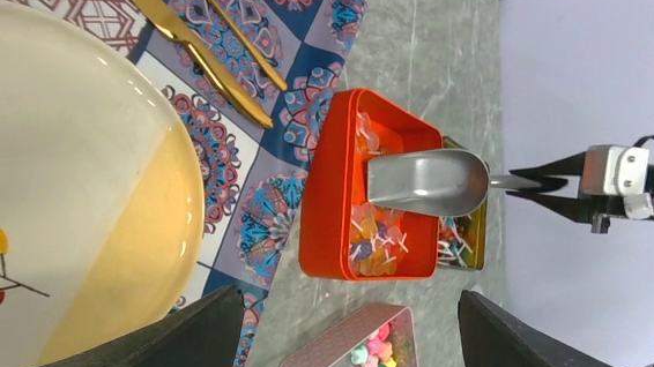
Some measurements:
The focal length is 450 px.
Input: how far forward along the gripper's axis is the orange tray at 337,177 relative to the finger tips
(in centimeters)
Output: about 23.0 centimeters
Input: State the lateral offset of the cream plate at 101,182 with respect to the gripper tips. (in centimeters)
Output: left 16.2 centimeters
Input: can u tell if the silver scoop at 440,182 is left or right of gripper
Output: right
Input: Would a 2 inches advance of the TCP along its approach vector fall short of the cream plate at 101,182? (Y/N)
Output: Y
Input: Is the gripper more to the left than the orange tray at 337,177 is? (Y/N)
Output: N
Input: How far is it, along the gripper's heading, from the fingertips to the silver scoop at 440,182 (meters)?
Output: about 0.301 meters
